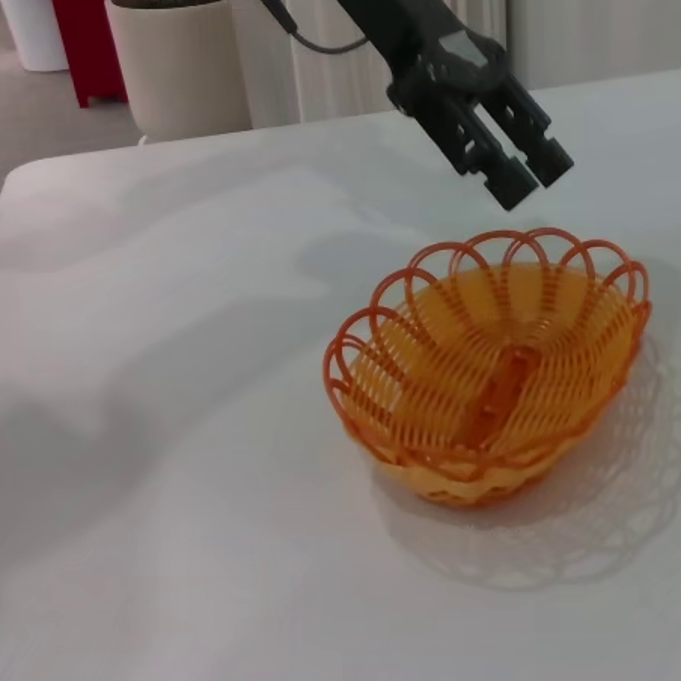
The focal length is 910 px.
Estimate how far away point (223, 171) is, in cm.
64.6
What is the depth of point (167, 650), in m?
0.295
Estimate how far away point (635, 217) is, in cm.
54.4
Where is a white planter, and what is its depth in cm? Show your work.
Pixel: (183, 48)
Edge pixels: (121, 70), (235, 50)
Apparent size = √((235 - 121)² + (70 - 50)²) = 116 px
Actual size ≈ 22.5 cm
Distance = focal length · actual size / apparent size = 910 · 22.5 / 116 = 176.5 cm
